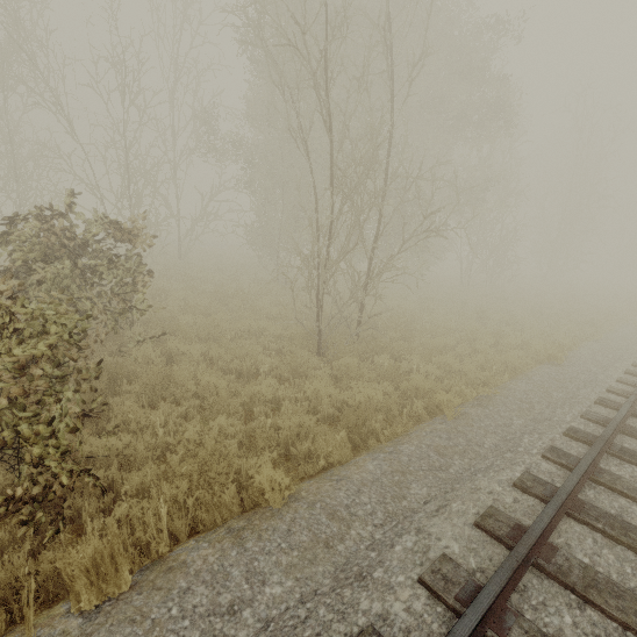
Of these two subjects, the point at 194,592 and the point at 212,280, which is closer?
the point at 194,592

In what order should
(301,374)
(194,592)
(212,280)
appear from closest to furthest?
(194,592) → (301,374) → (212,280)

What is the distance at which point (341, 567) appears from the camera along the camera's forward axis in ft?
10.5

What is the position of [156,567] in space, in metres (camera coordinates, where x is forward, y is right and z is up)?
(3.17, -1.40, -2.16)

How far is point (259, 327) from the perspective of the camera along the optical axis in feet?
35.8

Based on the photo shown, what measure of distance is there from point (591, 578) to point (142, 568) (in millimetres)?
3903

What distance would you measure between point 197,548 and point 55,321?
2820 mm

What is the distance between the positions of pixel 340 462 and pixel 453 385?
3.87 metres

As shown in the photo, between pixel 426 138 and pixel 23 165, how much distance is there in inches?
727

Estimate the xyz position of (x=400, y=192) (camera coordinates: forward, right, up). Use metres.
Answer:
(17.13, 3.77, 5.72)

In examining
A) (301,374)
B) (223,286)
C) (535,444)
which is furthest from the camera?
(223,286)

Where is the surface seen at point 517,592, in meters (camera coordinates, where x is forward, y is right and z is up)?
(2.97, 1.65, -2.27)

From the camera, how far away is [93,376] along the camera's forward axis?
4.49 meters

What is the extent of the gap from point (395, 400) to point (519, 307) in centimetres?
1541

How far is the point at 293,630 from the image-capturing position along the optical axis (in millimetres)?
2578

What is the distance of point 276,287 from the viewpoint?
15628mm

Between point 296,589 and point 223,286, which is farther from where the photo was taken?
point 223,286

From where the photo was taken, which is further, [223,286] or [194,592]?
[223,286]

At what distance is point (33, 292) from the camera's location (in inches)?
237

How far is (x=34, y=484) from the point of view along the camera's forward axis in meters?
3.74

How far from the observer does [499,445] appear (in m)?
5.39

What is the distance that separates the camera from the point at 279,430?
17.9 feet

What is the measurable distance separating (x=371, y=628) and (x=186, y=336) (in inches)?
299
